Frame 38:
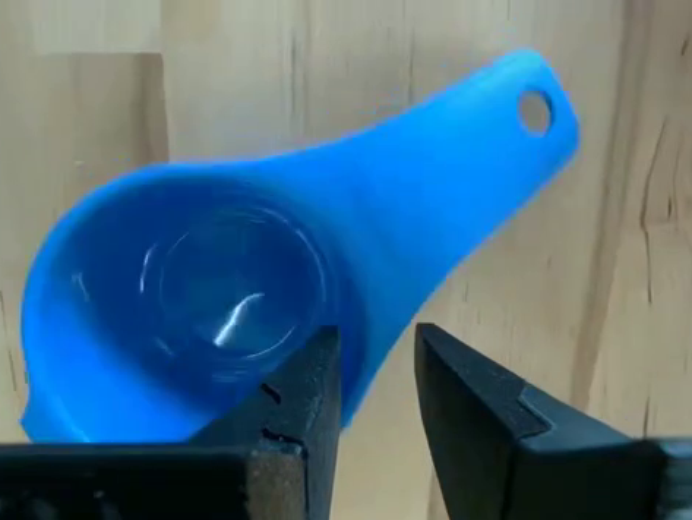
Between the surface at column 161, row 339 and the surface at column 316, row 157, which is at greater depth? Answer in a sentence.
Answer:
Of the surface at column 161, row 339 and the surface at column 316, row 157, the one farther from the camera is the surface at column 161, row 339.
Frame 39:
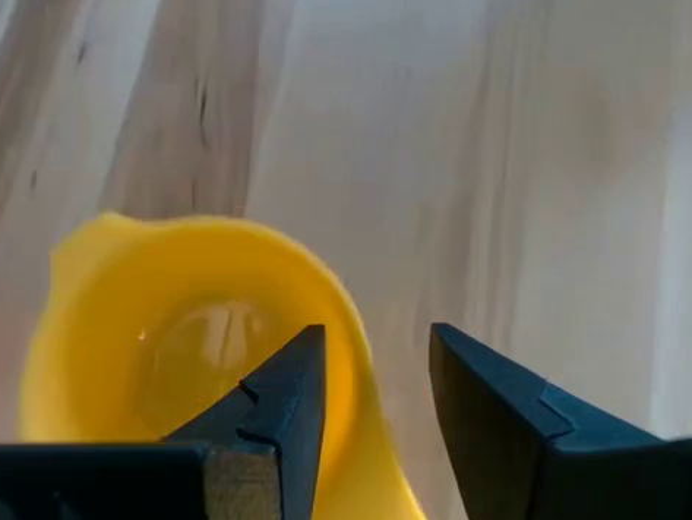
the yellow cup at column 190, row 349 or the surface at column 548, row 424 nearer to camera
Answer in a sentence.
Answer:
Looking at the yellow cup at column 190, row 349 and the surface at column 548, row 424, what sits nearer the lens is the surface at column 548, row 424.
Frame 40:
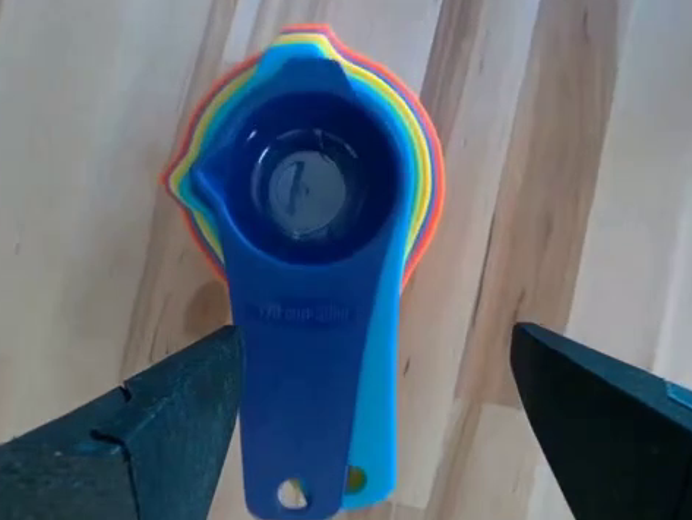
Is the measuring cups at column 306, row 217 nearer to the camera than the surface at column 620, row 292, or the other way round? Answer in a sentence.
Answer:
Measured from the camera, the closer of the surface at column 620, row 292 and the measuring cups at column 306, row 217 is the measuring cups at column 306, row 217.
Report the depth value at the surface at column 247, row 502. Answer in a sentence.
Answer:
Relative to the camera, the surface at column 247, row 502 sits at a depth of 13.9 centimetres.
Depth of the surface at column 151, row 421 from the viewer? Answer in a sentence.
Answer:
The range from the camera to the surface at column 151, row 421 is 6.3 centimetres.
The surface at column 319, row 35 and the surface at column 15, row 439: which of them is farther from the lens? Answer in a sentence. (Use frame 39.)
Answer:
Out of the surface at column 319, row 35 and the surface at column 15, row 439, the one further from the camera is the surface at column 319, row 35.
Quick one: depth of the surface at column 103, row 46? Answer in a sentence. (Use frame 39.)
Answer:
From the lens, the surface at column 103, row 46 is about 15.2 centimetres away.
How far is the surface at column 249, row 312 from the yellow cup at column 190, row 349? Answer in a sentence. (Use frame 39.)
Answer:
The real-world distance between the surface at column 249, row 312 and the yellow cup at column 190, row 349 is approximately 1.9 centimetres.
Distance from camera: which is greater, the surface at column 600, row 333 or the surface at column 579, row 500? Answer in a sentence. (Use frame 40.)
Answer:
Comparing the surface at column 579, row 500 and the surface at column 600, row 333, the more distant object is the surface at column 600, row 333.
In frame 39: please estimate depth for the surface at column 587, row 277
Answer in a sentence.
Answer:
The scene depth at the surface at column 587, row 277 is 15.2 centimetres.
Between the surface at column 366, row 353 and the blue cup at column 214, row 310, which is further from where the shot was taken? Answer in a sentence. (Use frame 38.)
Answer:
Comparing the blue cup at column 214, row 310 with the surface at column 366, row 353, the object at greater depth is the blue cup at column 214, row 310.
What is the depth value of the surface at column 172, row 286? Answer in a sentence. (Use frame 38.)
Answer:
Relative to the camera, the surface at column 172, row 286 sits at a depth of 14.4 centimetres.
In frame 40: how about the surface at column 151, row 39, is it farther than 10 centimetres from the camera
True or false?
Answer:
true
